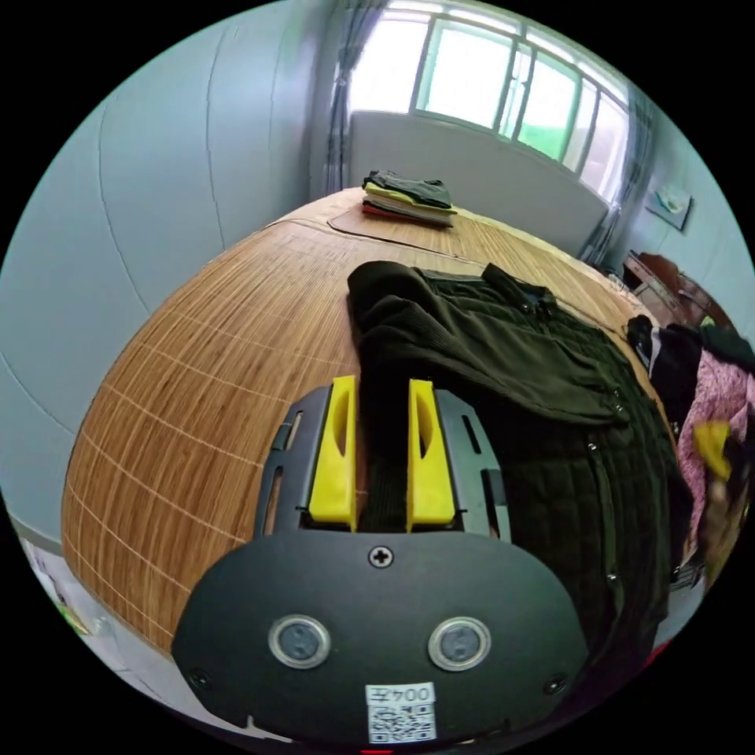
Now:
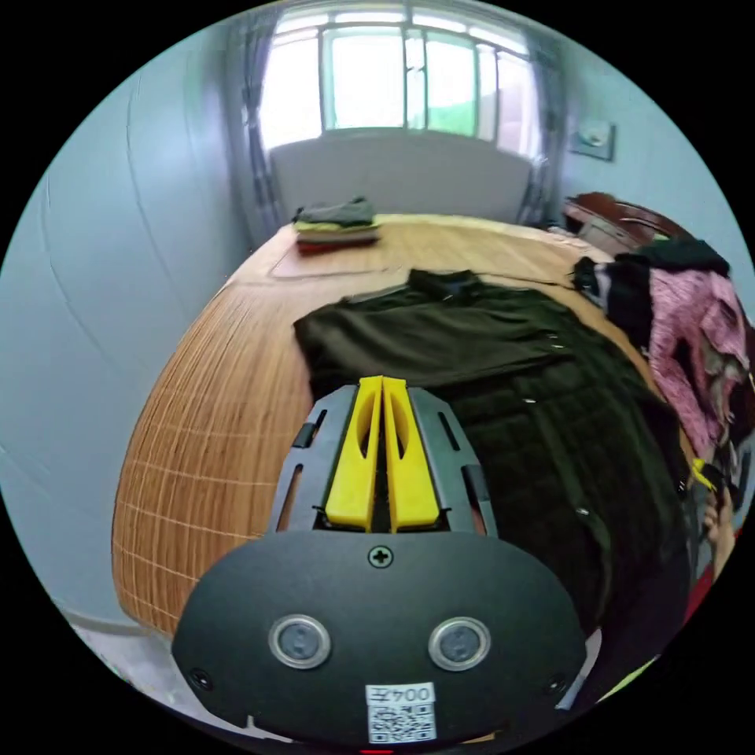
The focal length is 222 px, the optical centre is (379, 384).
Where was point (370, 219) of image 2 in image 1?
[447, 203]
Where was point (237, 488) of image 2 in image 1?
[231, 462]
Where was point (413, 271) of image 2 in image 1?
[490, 266]
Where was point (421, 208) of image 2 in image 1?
[489, 214]
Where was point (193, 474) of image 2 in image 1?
[176, 426]
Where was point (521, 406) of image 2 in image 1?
[585, 452]
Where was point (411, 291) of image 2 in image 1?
[486, 286]
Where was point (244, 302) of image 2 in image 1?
[295, 241]
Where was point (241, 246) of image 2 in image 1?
[296, 198]
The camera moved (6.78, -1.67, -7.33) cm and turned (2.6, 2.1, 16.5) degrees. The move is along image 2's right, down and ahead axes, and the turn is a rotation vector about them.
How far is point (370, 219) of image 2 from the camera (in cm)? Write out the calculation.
Match in image 1: (447, 203)
Lens distortion: too large to triangulate
Depth ~ 72.3 cm
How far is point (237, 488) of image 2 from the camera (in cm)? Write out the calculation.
Match in image 1: (231, 462)
Lens distortion: too large to triangulate
Depth ~ 23.4 cm
